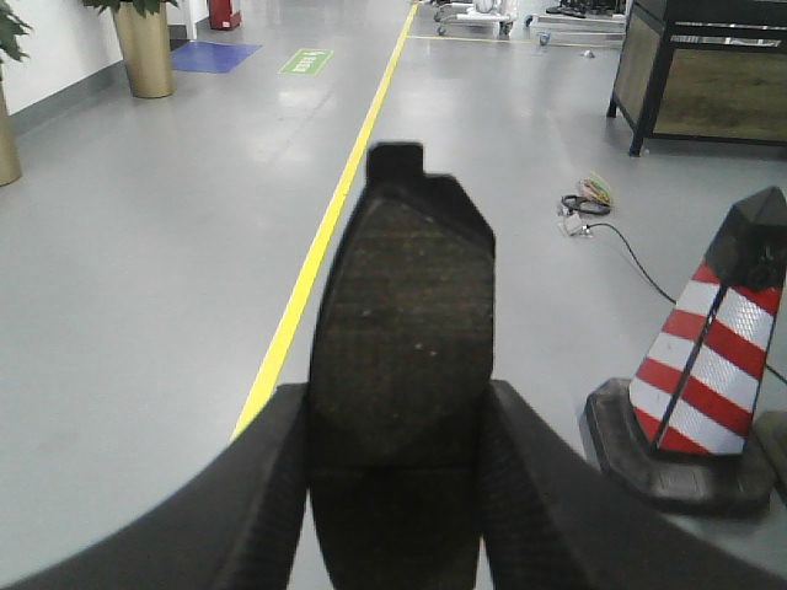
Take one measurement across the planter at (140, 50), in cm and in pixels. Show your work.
Physical size ~ 25.5 cm
Edge pixels: (123, 54), (169, 46)
Apparent size = sqrt((169 - 123)**2 + (54 - 46)**2) = 47 px
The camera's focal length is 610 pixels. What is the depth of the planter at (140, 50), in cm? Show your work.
Depth = focal length * physical size / apparent size = 610 * 25.5 / 47 = 331.0 cm
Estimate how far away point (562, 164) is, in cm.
292.0
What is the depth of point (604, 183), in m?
2.548
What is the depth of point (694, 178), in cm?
282.2
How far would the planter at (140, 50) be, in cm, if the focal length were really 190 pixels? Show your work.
Depth = focal length * physical size / apparent size = 190 * 25.5 / 47 = 103.1 cm
